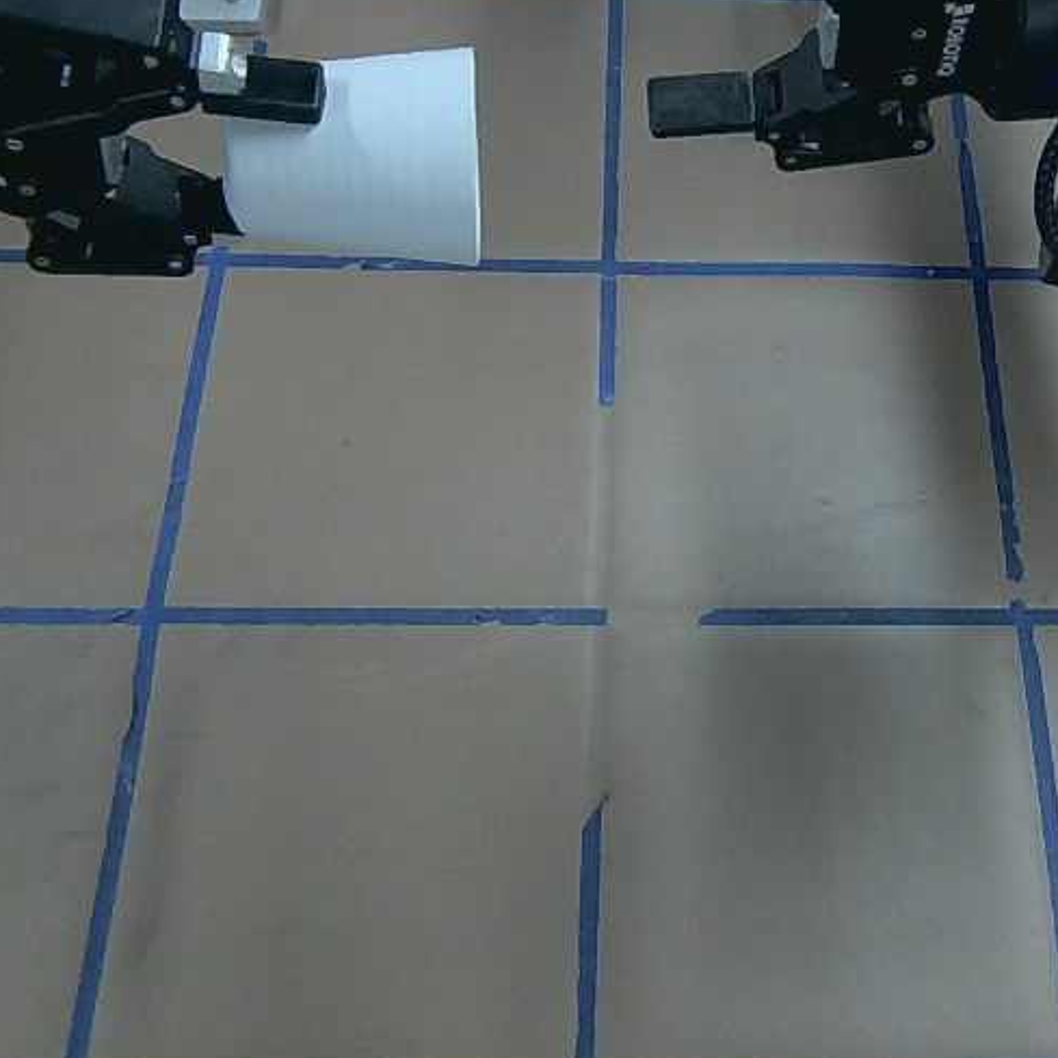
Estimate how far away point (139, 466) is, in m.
0.888
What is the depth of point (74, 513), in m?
0.870
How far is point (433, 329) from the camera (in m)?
0.944
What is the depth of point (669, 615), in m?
0.856
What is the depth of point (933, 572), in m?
0.875
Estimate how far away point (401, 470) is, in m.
0.896
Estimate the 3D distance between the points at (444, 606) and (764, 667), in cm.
18.5
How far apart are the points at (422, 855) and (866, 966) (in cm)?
23.5
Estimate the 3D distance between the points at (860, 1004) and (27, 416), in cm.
58.6
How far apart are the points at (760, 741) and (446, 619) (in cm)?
18.8
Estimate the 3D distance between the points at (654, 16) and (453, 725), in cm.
53.2
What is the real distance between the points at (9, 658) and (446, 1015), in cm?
31.4
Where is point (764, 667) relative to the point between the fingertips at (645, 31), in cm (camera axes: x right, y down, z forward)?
4.9, 27.3, 34.0
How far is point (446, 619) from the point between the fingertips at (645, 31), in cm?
44.6
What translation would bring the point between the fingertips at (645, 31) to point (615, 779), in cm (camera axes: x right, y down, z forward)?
-3.2, 32.7, 30.5
